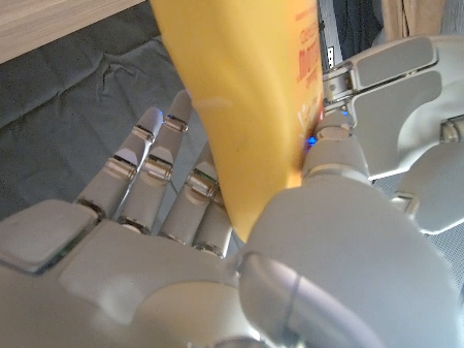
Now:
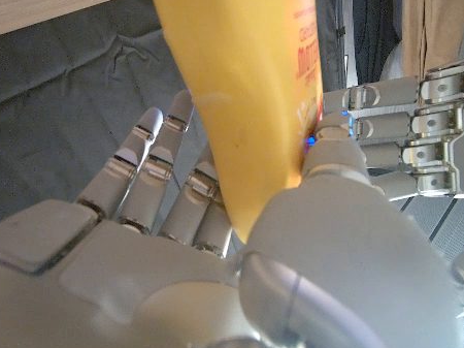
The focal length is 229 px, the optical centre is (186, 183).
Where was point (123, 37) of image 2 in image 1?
[110, 56]
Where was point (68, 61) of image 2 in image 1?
[59, 84]
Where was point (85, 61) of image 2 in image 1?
[75, 82]
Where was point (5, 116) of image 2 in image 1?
[4, 141]
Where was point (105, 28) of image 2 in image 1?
[92, 49]
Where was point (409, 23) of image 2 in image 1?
[389, 10]
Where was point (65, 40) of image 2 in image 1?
[55, 65]
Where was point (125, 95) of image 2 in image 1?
[116, 110]
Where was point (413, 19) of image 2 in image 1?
[393, 6]
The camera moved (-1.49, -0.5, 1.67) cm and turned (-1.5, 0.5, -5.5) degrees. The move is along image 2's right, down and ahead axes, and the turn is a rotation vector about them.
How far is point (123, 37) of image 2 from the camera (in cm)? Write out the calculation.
Match in image 1: (110, 56)
Lens distortion: small, but non-square pixels can throw off triangulation
Depth ≈ 47.3 cm
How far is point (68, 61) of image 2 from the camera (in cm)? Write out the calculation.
Match in image 1: (59, 84)
Lens distortion: small, but non-square pixels can throw off triangulation
Depth ≈ 43.6 cm
